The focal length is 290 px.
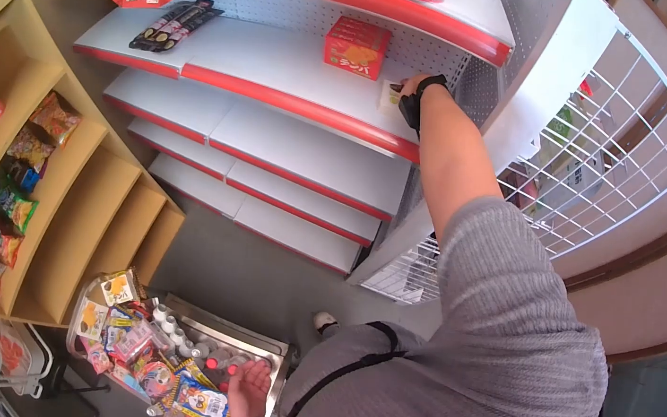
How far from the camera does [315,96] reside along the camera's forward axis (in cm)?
63.3

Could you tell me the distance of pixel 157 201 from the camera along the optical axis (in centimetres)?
125.2

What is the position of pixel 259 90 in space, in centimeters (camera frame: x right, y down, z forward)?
(-17.3, -28.2, 63.7)

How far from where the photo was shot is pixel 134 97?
0.962 metres

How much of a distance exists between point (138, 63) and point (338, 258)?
1.289 metres

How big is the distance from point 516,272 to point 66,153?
1204 mm

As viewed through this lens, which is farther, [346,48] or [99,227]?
[99,227]

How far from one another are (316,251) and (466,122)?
50.31 inches

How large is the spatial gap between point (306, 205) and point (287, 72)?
0.618m

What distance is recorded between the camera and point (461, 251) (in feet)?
0.846

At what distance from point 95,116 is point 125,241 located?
2.105 feet

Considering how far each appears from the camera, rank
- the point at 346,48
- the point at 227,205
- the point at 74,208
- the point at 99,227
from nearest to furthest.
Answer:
the point at 346,48 → the point at 74,208 → the point at 99,227 → the point at 227,205

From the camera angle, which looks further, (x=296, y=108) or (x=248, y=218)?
(x=248, y=218)

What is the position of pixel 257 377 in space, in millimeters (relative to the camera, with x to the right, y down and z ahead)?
(-151, 373, 542)

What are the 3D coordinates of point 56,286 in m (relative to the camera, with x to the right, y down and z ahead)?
(-1.080, 0.357, 0.731)

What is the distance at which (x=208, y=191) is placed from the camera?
1.503 m

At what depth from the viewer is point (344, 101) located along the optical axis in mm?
631

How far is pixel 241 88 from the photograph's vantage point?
63.8cm

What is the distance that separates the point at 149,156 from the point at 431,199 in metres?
1.629

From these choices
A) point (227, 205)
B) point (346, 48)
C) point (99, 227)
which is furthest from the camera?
point (227, 205)

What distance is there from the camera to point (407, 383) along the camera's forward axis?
27.5cm

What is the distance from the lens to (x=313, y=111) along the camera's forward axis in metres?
0.637

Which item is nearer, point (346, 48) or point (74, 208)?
point (346, 48)
